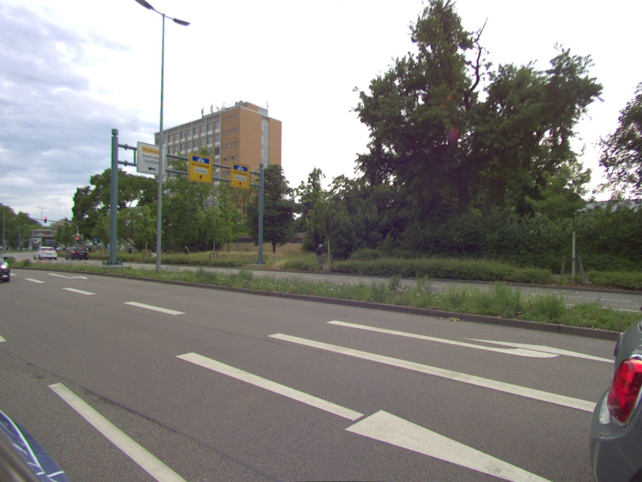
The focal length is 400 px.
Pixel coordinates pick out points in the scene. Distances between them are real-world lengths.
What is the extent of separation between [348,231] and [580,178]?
22.7 metres

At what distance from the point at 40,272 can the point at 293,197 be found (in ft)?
100

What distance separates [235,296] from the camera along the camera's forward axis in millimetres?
11660

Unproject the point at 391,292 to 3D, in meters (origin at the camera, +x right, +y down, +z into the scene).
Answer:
(1.70, 1.21, 9.61)

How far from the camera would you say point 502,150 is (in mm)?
26227

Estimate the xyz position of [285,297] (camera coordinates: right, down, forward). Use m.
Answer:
(-0.94, 1.49, 11.01)

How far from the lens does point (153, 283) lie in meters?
16.7

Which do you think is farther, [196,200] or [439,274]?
[196,200]

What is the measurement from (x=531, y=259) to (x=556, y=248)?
1556 millimetres

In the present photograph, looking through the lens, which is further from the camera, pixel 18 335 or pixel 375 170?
pixel 375 170

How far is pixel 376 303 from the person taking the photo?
893 cm

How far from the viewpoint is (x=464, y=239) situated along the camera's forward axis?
83.6ft

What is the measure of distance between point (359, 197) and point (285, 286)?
3256 cm

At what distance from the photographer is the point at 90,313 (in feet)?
30.9

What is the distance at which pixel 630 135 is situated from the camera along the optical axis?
762 inches

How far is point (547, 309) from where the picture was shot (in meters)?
7.06

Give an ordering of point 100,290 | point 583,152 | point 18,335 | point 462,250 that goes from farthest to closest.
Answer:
point 462,250 > point 583,152 > point 100,290 > point 18,335

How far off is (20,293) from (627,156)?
2767cm

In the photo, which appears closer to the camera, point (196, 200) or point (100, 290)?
point (100, 290)

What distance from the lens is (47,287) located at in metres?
15.7

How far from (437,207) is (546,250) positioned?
15696 mm

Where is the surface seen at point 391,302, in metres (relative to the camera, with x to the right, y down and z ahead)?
(1.59, 1.35, 8.98)

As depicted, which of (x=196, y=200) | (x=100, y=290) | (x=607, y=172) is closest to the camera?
(x=100, y=290)
